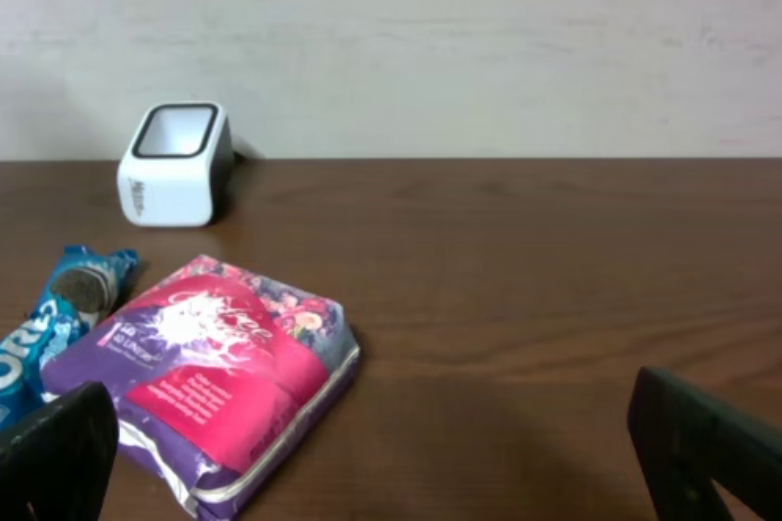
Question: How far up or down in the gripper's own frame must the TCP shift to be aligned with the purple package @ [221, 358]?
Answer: down by 9.0 cm

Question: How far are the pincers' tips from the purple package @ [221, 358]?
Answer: 17.7 cm

